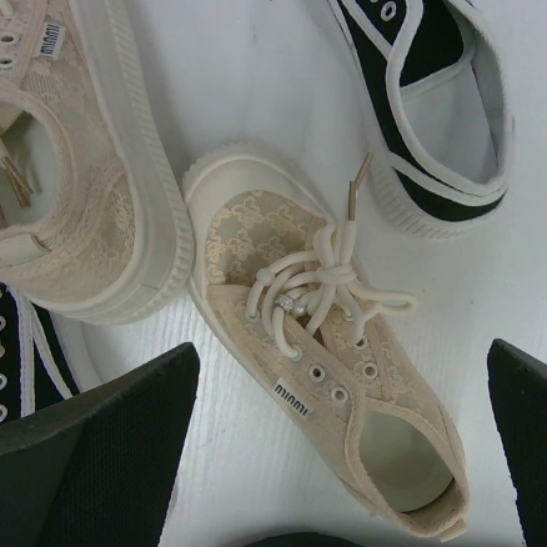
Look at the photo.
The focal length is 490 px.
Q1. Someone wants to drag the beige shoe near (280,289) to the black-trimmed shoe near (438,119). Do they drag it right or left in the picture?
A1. Right.

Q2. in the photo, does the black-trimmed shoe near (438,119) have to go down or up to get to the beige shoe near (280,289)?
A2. Down.

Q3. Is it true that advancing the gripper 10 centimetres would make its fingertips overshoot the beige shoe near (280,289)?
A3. Yes.

